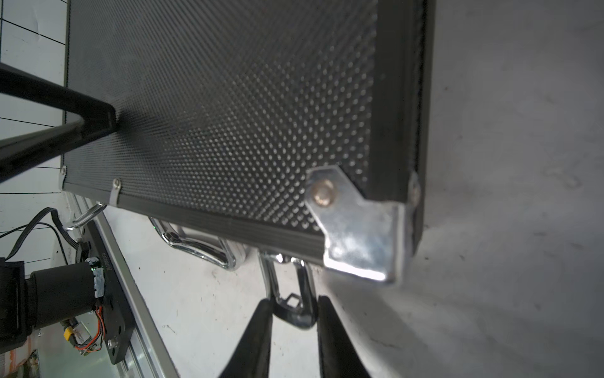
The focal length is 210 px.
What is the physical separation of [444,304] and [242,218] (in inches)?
3.44

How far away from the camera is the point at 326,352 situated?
0.070 metres

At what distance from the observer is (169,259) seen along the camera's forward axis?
208mm

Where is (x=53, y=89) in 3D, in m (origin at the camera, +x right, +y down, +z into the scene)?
(-0.110, -0.043, 0.095)

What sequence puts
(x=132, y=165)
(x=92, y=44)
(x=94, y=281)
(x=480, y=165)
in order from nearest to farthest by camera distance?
(x=480, y=165) → (x=132, y=165) → (x=92, y=44) → (x=94, y=281)

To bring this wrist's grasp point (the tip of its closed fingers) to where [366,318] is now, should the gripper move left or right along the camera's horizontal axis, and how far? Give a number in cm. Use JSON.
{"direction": "right", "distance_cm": 3.4}

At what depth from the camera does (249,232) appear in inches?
2.77

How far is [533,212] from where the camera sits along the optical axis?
2.86 inches

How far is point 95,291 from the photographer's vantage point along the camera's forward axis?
26.6 cm

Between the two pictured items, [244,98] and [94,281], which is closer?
[244,98]

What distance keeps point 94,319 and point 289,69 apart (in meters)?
0.396

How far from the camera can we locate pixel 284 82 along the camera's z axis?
0.062 metres

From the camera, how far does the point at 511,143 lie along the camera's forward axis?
0.076 m

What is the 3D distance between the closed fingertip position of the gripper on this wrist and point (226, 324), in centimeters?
9.2

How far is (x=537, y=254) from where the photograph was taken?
0.072 meters

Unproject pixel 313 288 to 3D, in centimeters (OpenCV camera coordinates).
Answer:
(0.7, 3.8, 8.9)

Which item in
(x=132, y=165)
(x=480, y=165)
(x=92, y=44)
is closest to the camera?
(x=480, y=165)

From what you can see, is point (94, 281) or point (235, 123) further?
point (94, 281)

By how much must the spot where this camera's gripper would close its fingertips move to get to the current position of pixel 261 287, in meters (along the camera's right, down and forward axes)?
(-0.024, 0.009, 0.045)

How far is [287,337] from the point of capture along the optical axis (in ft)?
0.421

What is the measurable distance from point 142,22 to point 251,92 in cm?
9.3

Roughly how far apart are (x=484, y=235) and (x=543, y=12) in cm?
7.4

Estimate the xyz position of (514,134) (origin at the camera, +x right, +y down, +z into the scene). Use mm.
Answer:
(78, -19, 75)

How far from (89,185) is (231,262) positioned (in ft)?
0.390

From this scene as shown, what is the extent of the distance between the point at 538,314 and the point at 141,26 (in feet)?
0.674

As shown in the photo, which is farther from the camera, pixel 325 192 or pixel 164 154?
pixel 164 154

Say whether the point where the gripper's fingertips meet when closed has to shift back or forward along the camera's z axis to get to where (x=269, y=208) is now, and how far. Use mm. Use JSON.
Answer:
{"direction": "back", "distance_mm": 29}
